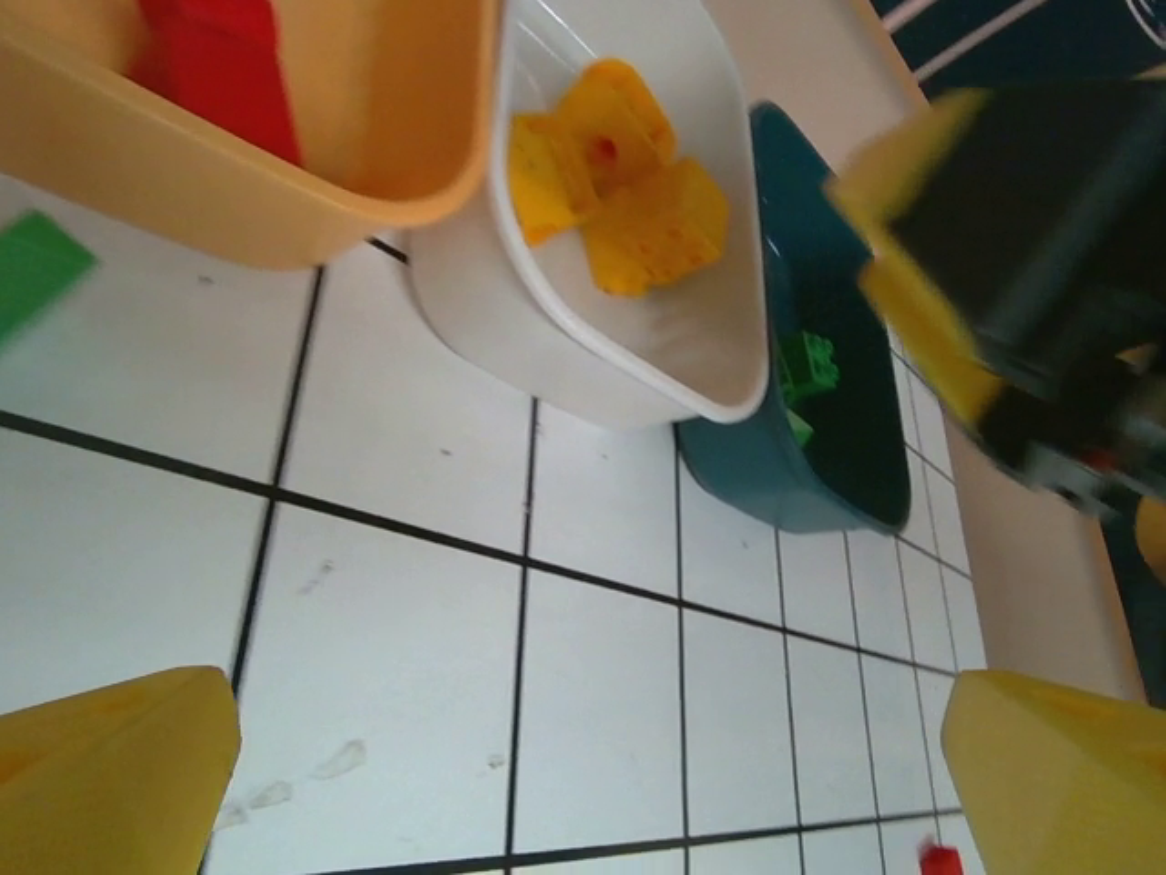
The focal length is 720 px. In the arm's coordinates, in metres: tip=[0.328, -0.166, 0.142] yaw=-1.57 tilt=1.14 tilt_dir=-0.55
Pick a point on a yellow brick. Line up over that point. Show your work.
Yellow brick: pixel (552, 192)
Spot straight below the gripper: (179, 728)
Gap right in the image ~ 0.083 m
Gap up in the image ~ 0.201 m
Image right, in the arm's axes = (cos(yaw), sin(yaw)) = (cos(-1.57), sin(-1.57)) = (0.001, -1.000)
Image up, in the arm's axes = (-sin(yaw), cos(yaw)) = (1.000, 0.001)
Move = gap right * image right + gap up * image up = 0.083 * (0.001, -1.000) + 0.201 * (1.000, 0.001) = (0.201, -0.083) m
Goal = tip + move = (0.328, -0.166) + (0.201, -0.083) = (0.529, -0.249) m
Distance to move = sqrt(0.201**2 + (-0.083)**2) = 0.217 m
Already lined up (within 0.02 m)? 0.217 >= 0.02, so no
